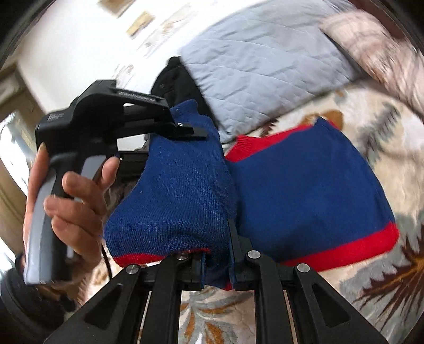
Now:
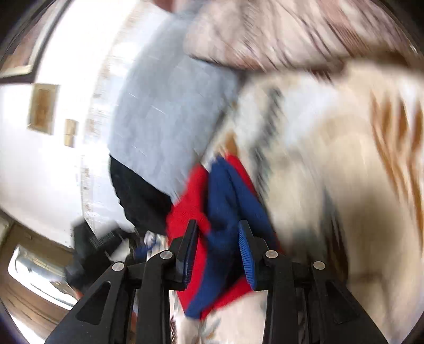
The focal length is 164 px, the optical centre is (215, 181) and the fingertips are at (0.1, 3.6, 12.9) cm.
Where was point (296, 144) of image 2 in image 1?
[419, 151]
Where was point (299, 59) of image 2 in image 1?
[421, 108]
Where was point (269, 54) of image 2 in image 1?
[399, 83]
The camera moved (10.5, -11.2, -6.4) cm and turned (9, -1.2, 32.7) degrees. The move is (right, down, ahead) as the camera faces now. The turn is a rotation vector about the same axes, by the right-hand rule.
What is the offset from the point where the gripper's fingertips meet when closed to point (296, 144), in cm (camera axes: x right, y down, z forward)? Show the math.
Same point in image 1: (419, 151)
Lens distortion: too large to triangulate
Depth by eye ≈ 15.2 cm
Right of the camera ≈ 8.5 cm
Down from the camera ≈ -3.8 cm
From the fingertips = (right, down, depth) - fingertips = (8.5, -3.8, 15.2) - (0.1, 3.6, 12.9) = (8.4, -7.4, 2.3) cm
Is that point where the fingertips would close? no
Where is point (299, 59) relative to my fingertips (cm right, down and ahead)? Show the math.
Same point in image 1: (421, 108)
Lens distortion: too large to triangulate
Depth by eye ≈ 15.0 cm
Right of the camera ≈ 11.2 cm
Down from the camera ≈ -16.2 cm
From the fingertips = (right, down, depth) - fingertips = (11.2, -16.2, 15.0) - (0.1, 3.6, 12.9) = (11.1, -19.8, 2.1) cm
Is that point where the fingertips would close? no
